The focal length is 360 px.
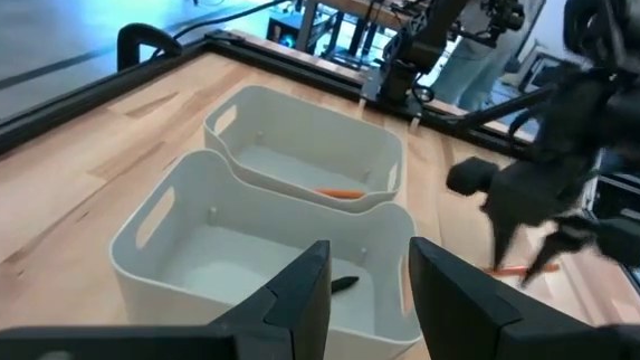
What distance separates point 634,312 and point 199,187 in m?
0.49

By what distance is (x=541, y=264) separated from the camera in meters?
0.34

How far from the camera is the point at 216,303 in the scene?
0.20 m

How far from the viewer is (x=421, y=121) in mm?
705

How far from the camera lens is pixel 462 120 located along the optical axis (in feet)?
2.31

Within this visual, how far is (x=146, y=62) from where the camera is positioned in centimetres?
56.6

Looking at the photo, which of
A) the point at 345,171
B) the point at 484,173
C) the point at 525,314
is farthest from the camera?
the point at 345,171

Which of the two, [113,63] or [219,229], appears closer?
[219,229]

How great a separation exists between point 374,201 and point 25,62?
8.600 feet

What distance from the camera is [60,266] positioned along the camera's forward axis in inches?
10.72

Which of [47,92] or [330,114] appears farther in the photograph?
[47,92]

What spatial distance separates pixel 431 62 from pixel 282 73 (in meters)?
0.28

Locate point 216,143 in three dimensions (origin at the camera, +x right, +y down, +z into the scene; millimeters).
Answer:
(-94, -33, 333)

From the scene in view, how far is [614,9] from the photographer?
0.28m

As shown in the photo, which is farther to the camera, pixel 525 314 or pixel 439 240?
pixel 439 240

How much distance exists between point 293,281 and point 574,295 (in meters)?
0.45

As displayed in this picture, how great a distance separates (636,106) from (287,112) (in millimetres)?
335

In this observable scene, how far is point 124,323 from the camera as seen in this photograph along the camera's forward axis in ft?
0.82

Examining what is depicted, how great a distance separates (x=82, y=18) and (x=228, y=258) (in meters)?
3.38

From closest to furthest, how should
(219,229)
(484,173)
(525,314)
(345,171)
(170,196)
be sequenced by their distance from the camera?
1. (525,314)
2. (170,196)
3. (219,229)
4. (484,173)
5. (345,171)

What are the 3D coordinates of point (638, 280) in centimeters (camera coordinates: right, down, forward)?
(41.6, 13.0, 44.6)

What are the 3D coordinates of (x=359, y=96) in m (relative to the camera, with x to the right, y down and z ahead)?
(0.077, -0.162, 0.708)

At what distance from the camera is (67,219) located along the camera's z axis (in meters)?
0.31
